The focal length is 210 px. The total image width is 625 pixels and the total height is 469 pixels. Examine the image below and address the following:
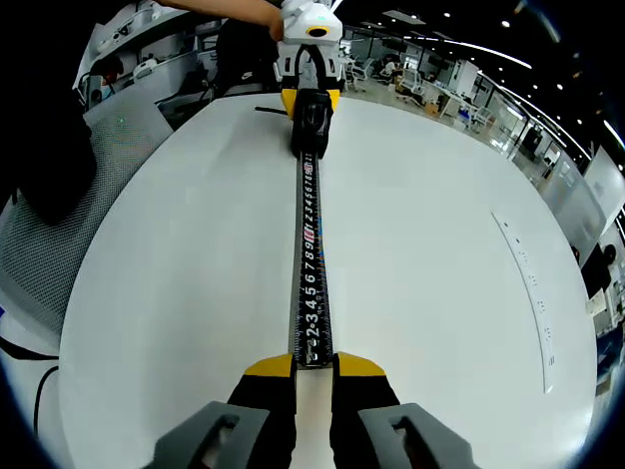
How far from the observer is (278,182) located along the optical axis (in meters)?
0.227

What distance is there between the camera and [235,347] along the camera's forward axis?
0.402 ft

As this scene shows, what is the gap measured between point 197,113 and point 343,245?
47.6 cm

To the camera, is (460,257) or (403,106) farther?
(403,106)

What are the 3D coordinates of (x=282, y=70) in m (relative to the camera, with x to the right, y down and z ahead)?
(-0.044, -0.238, 0.234)

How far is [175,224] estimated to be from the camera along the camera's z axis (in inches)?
7.12

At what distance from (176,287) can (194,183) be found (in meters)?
0.133

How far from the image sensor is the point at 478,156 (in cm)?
41.7

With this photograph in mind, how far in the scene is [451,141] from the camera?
427mm

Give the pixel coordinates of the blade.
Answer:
(311, 265)

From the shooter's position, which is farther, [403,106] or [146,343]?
[403,106]

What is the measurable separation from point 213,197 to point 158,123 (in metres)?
0.286

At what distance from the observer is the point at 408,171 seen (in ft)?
0.902

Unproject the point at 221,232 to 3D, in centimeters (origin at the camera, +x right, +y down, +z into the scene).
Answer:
(-8.3, -0.3, 17.9)

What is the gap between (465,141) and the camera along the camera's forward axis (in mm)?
474

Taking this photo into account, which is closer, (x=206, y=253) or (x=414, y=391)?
(x=414, y=391)

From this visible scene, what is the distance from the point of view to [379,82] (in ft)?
12.465

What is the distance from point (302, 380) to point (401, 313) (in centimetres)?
9.1
